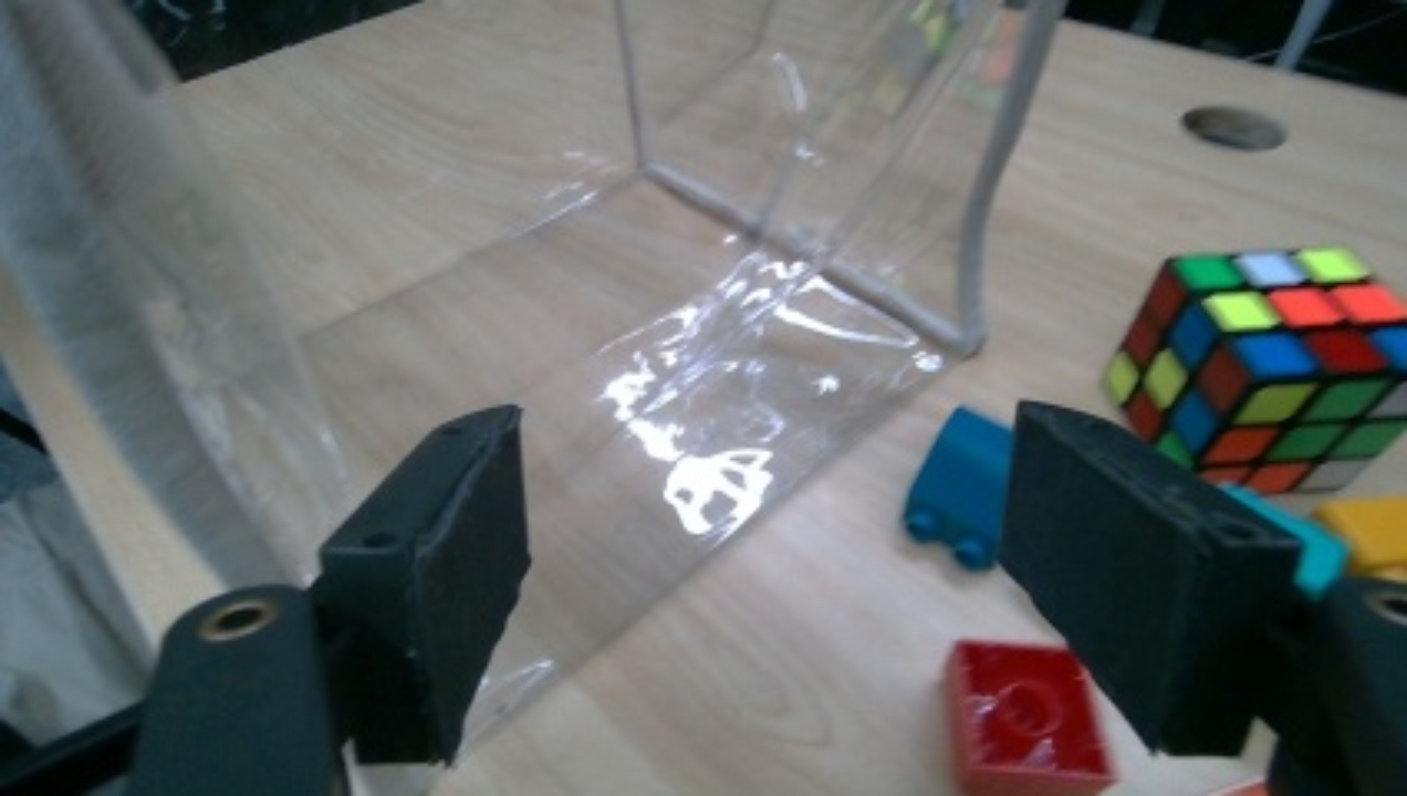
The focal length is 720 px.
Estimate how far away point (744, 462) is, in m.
0.250
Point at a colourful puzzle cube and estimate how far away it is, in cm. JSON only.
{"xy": [1259, 369], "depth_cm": 19.2}
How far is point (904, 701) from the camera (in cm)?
19.4
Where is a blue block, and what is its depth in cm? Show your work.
Position in the image: (954, 505)
Endpoints: (948, 541), (982, 420)
Apparent size = √((982 − 948)² + (541 − 420)²) = 126 px
Real size ≈ 3.8 cm
Depth = focal length × real size / apparent size = 720 × 3.8 / 126 = 21.7 cm
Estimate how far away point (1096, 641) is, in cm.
8.0
